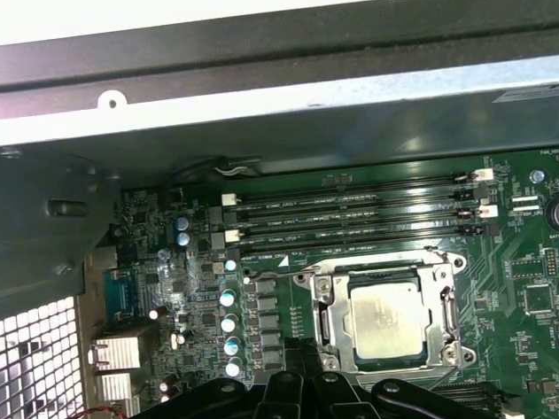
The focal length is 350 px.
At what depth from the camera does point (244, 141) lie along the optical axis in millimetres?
146

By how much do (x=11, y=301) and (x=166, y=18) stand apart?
135 mm

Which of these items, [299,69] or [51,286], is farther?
[51,286]

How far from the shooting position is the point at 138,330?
7.60 inches

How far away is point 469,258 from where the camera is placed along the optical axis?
20.7cm

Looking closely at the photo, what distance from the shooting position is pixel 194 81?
65mm

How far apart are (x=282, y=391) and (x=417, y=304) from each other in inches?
4.97

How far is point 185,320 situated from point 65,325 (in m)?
0.064

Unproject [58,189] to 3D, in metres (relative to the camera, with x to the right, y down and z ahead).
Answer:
(-0.083, -0.008, 0.131)

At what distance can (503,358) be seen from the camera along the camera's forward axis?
20.5 cm

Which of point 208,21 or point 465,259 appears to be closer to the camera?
point 208,21

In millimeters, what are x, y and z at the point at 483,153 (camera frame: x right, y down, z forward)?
(120, -33, 205)

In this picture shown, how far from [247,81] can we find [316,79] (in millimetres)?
13

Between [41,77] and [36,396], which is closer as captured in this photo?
[41,77]

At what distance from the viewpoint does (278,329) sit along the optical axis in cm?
20.9

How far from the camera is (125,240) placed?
0.213m

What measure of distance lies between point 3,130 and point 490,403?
25.1cm

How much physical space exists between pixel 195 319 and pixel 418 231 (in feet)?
0.474

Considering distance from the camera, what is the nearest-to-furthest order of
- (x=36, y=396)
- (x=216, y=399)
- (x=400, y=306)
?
1. (x=216, y=399)
2. (x=36, y=396)
3. (x=400, y=306)

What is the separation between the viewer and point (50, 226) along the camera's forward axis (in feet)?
0.422

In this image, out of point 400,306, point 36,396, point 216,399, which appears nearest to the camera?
point 216,399

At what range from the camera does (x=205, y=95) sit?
0.213 feet

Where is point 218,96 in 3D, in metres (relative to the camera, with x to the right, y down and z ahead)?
(-0.011, -0.021, 0.065)
